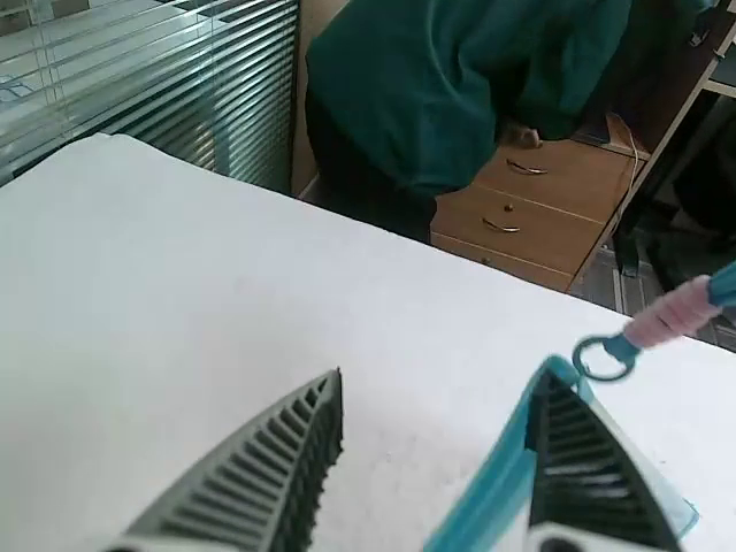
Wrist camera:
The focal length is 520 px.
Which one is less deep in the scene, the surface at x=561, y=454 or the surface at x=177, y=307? The surface at x=561, y=454.
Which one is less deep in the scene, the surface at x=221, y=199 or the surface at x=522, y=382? The surface at x=522, y=382.
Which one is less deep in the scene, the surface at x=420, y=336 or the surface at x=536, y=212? The surface at x=420, y=336.
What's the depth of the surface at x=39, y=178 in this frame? 0.594 m, roughly.
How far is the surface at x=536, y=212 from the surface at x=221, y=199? Close to 0.964 m.
